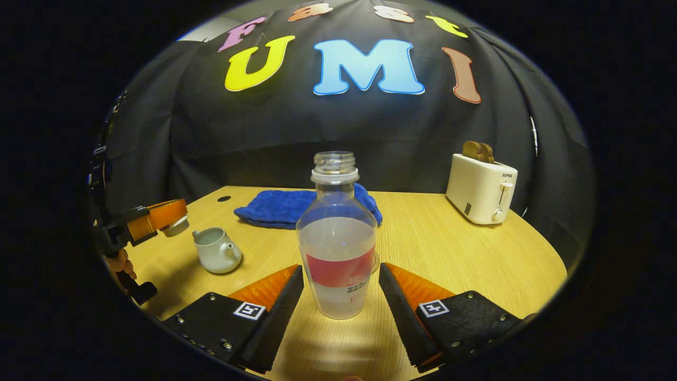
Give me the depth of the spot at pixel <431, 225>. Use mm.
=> 331 mm
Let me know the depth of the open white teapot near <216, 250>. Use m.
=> 0.187 m
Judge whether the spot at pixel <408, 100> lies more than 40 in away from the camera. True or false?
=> false
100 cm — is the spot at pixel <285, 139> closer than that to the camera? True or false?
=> true
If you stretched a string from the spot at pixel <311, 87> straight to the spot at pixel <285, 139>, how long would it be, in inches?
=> 8.8 in
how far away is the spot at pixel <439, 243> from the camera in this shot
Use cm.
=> 26.7 cm
